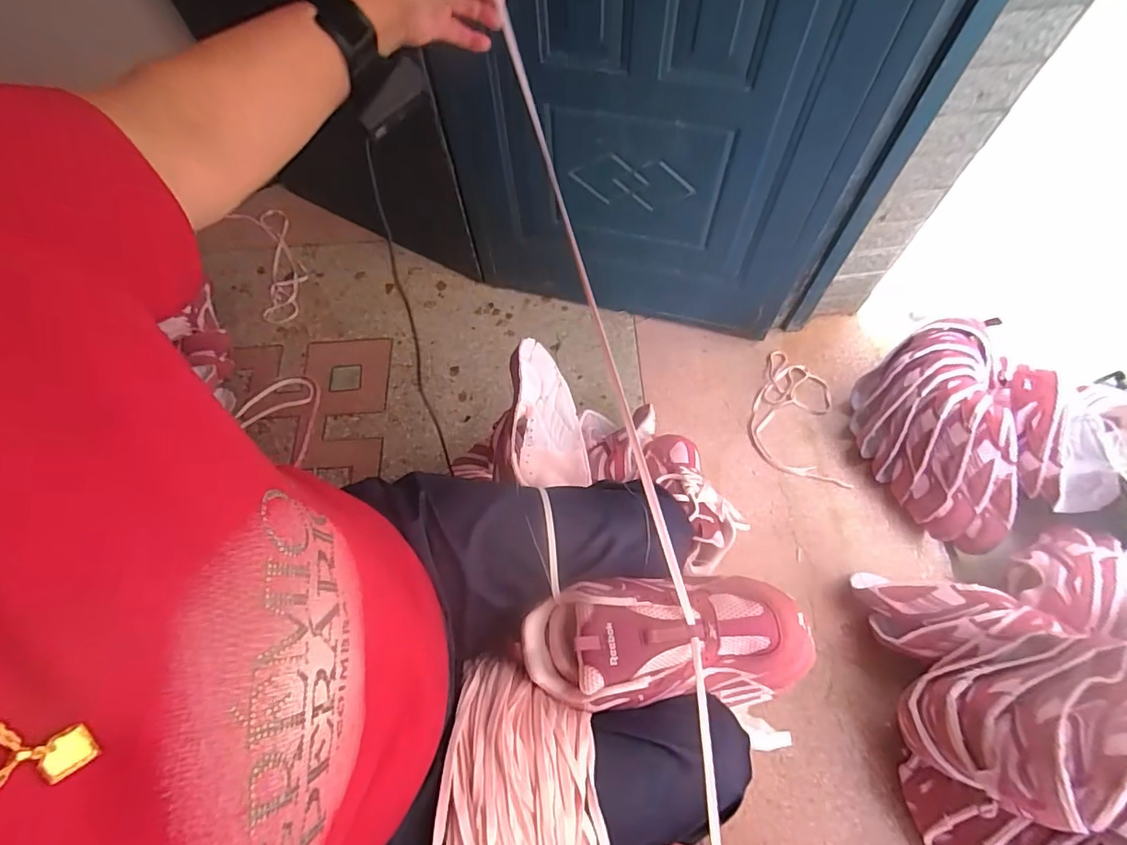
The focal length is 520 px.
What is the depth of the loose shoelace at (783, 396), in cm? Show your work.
Edge pixels: (775, 350), (804, 479)
Real size across the line of sight ≈ 25.8 cm
Apparent size = √((804 - 775)² + (479 - 350)²) = 132 px
Depth = focal length · real size / apparent size = 520 · 25.8 / 132 = 101.6 cm
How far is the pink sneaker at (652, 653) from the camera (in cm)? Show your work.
Edge pixels: (521, 649), (812, 638)
Real size across the line of sight ≈ 27.2 cm
Apparent size = √((812 - 521)² + (649 - 638)²) = 291 px
Depth = focal length · real size / apparent size = 520 · 27.2 / 291 = 48.6 cm
